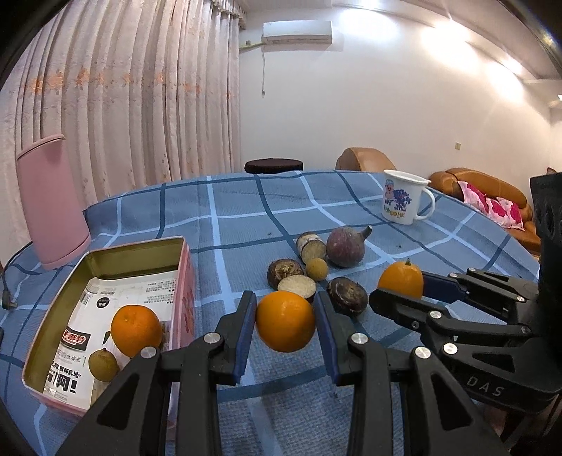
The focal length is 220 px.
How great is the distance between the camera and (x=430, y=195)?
34.3cm

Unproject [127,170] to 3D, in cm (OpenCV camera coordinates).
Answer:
(-89.7, -41.3, 95.8)

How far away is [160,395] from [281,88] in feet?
9.110

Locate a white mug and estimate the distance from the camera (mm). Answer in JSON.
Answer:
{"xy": [404, 201], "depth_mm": 365}

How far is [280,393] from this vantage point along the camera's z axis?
12.3cm

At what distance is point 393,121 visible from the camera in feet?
6.723

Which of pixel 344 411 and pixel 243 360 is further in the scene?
pixel 344 411

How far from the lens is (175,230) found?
343 millimetres

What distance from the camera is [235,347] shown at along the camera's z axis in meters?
0.073

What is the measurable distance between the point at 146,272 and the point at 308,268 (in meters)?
0.200

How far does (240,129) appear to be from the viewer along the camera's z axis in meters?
2.374

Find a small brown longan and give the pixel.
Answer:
(102,364)

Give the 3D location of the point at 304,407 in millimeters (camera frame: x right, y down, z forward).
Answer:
(14, 111, 113)

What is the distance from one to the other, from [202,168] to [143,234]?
167.1cm

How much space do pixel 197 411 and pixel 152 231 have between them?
0.378m

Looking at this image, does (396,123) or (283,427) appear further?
(396,123)

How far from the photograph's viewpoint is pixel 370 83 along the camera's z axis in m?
1.873

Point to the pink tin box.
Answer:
[188, 280]

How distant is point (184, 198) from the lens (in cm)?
40.0

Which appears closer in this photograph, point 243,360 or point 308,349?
point 243,360

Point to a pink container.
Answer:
(49,203)
